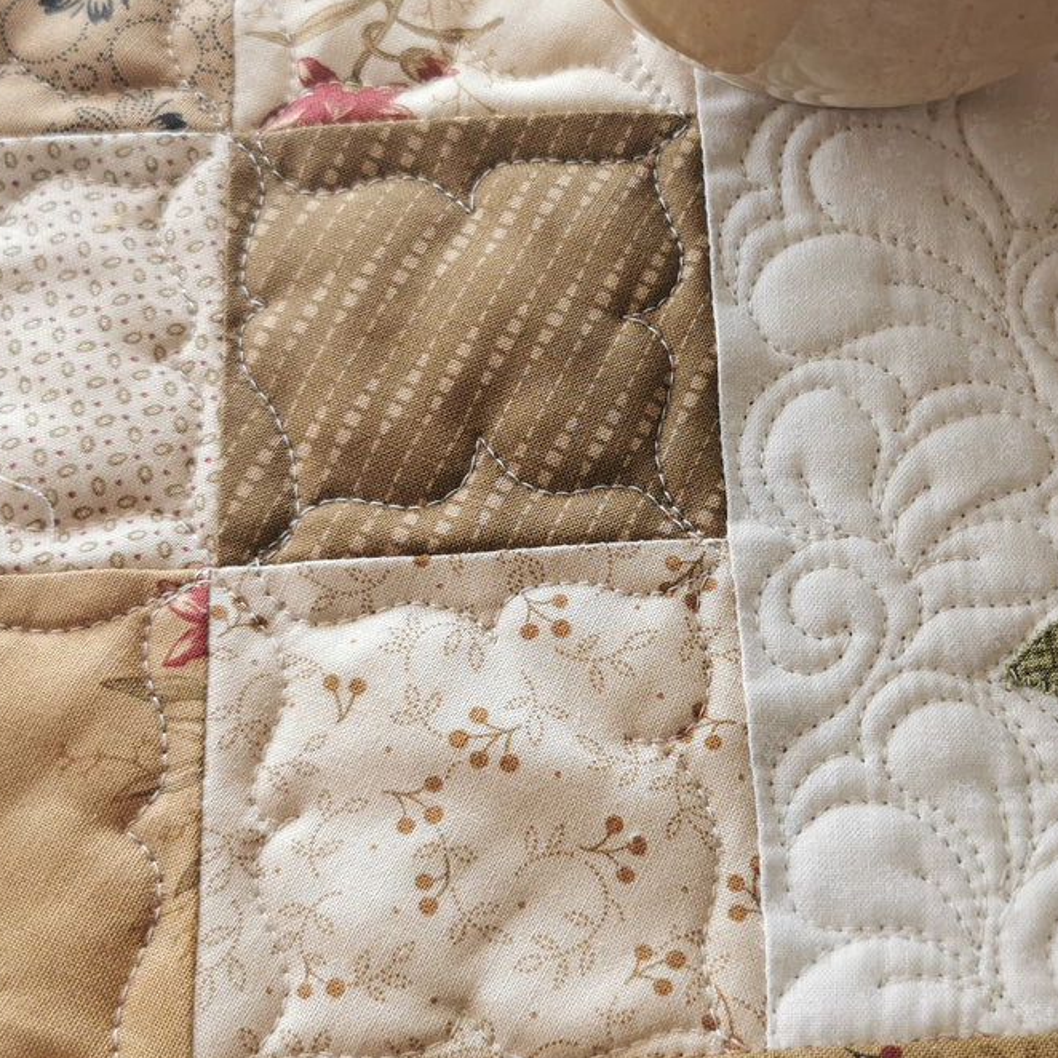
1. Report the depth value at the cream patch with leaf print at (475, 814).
About 10.1 in from the camera.
